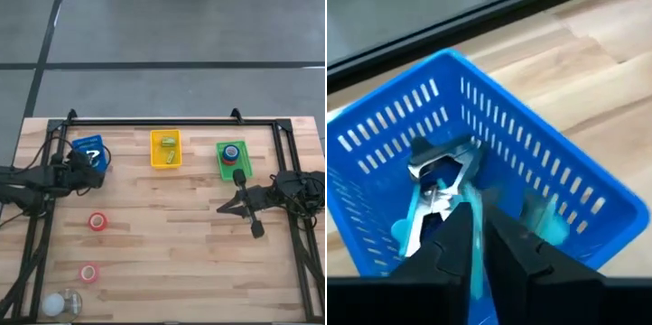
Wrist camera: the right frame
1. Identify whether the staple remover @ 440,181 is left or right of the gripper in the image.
left
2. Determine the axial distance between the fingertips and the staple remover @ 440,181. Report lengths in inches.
about 2.6 inches
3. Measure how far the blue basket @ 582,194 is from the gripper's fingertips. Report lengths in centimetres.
about 6.0 centimetres
